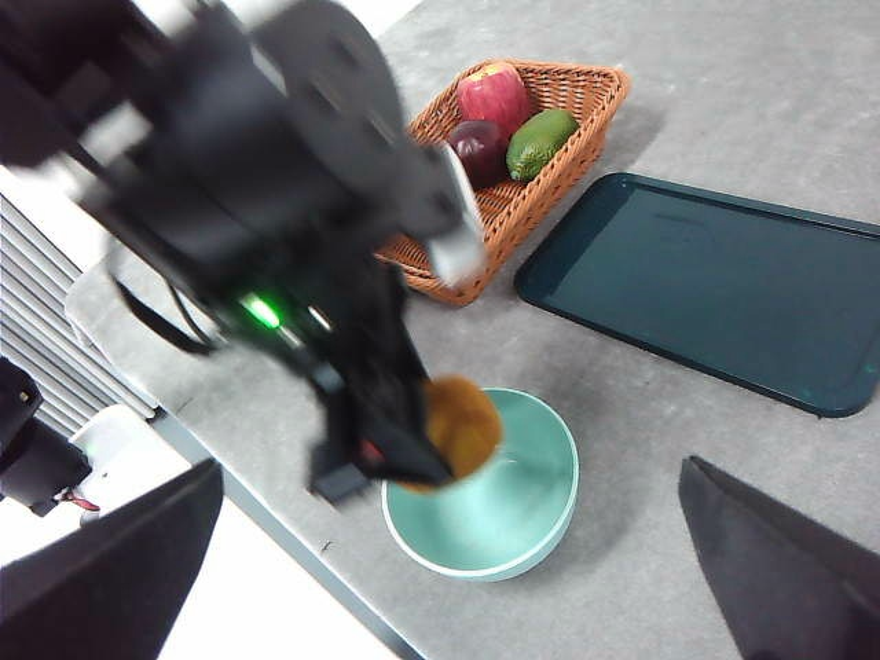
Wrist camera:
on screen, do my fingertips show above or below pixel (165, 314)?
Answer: below
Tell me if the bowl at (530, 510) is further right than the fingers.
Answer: yep
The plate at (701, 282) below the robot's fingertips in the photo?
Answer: nope
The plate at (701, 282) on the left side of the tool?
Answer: nope
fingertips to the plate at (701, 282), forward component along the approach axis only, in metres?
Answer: roughly 0.341 metres
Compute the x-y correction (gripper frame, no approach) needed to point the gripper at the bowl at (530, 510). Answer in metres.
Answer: 0.049 metres right, 0.177 metres down
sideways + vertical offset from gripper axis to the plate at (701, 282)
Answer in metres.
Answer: 0.187 metres right, 0.064 metres down
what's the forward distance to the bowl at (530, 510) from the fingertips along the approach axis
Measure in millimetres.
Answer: roughly 219 millimetres
